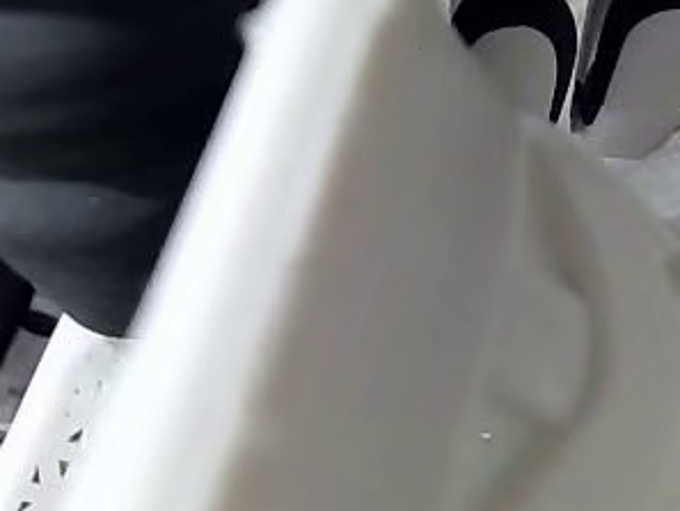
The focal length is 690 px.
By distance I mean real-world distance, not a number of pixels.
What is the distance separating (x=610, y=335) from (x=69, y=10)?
80 millimetres

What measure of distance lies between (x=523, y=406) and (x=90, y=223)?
60mm

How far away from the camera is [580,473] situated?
91 mm

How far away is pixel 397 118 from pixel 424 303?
0.021 meters

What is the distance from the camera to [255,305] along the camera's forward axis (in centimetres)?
6.2

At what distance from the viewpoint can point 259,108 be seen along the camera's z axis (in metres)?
0.070

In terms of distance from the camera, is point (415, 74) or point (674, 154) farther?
point (674, 154)

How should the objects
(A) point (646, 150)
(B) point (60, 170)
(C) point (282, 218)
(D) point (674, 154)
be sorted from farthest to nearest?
(D) point (674, 154) > (A) point (646, 150) > (B) point (60, 170) > (C) point (282, 218)

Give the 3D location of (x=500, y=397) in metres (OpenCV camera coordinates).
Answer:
(0.020, 0.018, 0.086)

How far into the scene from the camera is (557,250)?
0.096 metres

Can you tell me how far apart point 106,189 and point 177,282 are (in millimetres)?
29

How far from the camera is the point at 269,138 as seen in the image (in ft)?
0.223

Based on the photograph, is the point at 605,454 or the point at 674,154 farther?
the point at 674,154

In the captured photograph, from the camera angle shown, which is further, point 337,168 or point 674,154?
point 674,154

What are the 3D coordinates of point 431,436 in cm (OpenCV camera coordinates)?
(1.0, 2.0, 7.7)

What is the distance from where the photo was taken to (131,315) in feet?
0.362

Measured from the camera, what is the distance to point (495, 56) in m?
0.098

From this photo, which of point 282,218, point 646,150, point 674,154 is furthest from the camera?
point 674,154

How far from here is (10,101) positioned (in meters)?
0.075

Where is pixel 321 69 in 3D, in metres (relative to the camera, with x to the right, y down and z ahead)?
(-0.002, -0.019, 0.070)

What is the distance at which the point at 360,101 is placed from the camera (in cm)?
7.0
